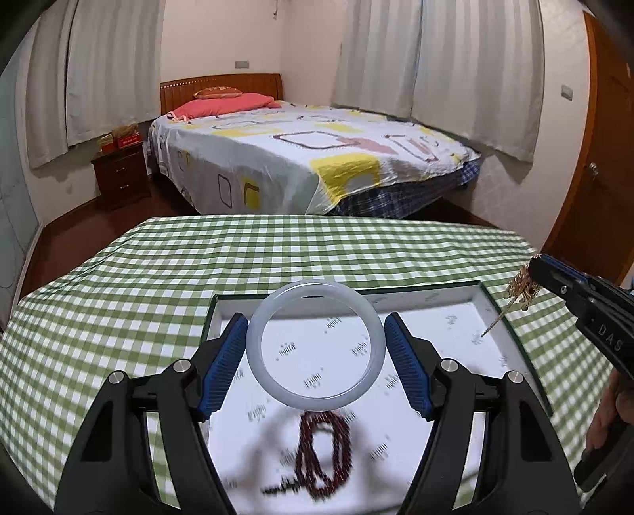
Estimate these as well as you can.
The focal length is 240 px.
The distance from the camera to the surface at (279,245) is 15.8 inches.
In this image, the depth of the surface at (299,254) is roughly 15.2 inches.
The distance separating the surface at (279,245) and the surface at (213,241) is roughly 4.7 inches.
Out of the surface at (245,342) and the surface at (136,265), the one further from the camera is the surface at (136,265).
